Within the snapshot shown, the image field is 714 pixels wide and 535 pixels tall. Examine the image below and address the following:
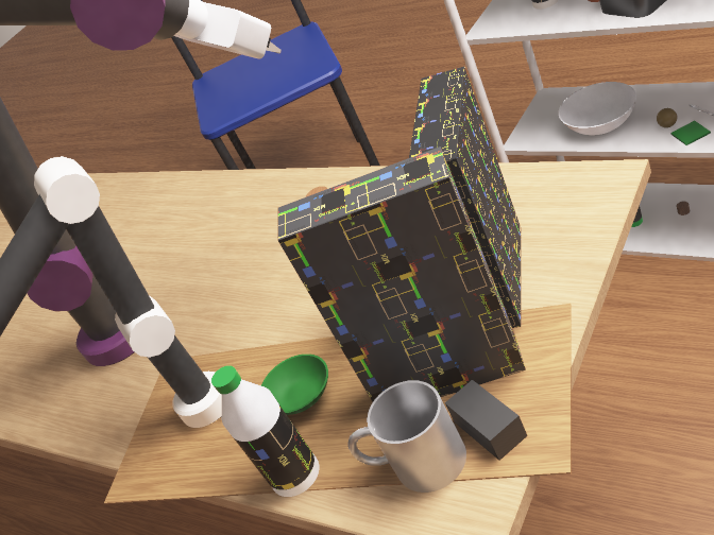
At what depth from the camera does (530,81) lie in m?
2.86

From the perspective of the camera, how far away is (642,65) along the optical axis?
105.69 inches

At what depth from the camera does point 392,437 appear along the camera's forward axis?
1.00 meters

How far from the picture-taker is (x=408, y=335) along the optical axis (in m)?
0.99

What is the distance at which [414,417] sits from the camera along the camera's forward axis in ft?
3.31

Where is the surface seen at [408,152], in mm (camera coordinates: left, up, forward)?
(-168, 376, 2832)

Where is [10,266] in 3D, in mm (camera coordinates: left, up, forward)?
(385, 1, 961)

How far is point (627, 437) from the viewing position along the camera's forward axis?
5.737ft

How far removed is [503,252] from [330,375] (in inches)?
11.21

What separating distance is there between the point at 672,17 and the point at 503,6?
0.41 meters

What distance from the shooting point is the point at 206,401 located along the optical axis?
116.5 centimetres

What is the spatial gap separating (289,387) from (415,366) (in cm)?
22.2

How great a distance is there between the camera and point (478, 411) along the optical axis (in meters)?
0.97

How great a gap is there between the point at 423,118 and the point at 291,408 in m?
0.41

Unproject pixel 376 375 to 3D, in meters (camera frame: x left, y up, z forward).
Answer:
(-0.023, -0.128, 1.028)

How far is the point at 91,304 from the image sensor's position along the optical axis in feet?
4.36

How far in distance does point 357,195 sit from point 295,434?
0.30 m
